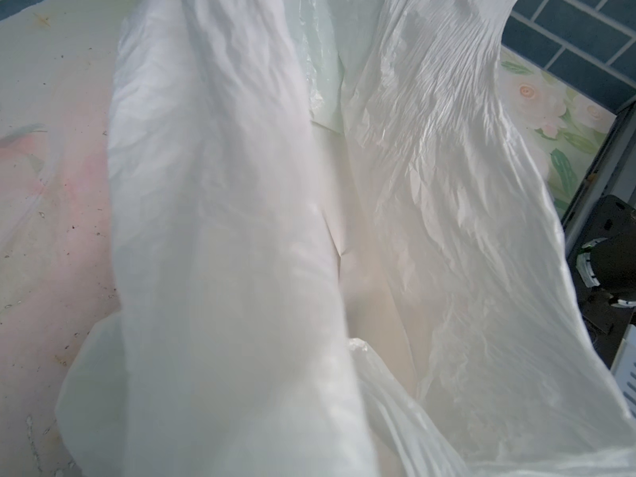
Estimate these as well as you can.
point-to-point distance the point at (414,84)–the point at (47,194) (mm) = 360
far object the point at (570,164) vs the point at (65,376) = point at (570,164)
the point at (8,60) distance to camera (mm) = 334
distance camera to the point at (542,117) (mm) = 402
